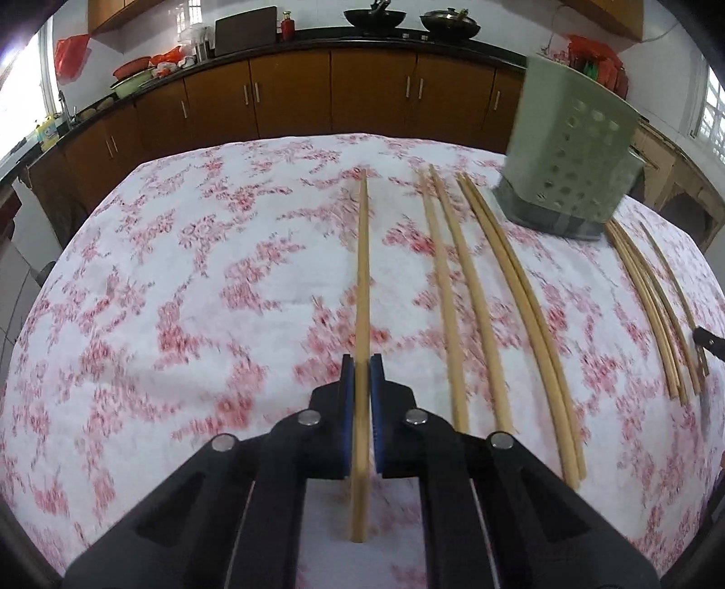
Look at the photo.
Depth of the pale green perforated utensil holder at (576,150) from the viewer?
140 mm
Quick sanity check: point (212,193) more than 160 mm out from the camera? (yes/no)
yes
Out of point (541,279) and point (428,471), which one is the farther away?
point (541,279)
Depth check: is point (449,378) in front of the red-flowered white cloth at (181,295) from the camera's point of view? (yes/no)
yes
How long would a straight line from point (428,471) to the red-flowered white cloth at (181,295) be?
169 mm
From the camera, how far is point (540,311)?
149 mm
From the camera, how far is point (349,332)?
142 mm
